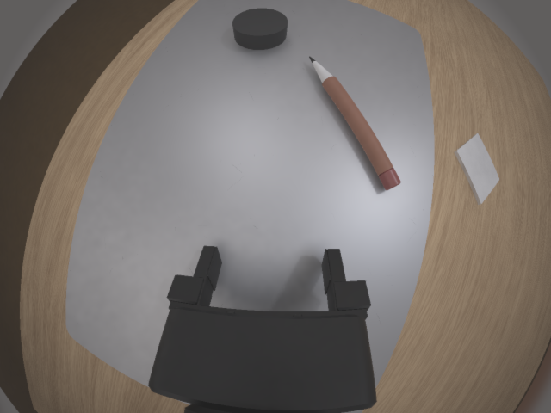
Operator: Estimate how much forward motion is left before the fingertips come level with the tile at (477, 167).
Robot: 81 mm.
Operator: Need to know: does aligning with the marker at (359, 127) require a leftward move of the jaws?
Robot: No.
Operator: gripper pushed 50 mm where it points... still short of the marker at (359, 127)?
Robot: Yes.
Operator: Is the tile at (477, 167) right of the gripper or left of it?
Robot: Right.
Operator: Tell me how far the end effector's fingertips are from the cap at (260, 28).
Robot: 214 mm.
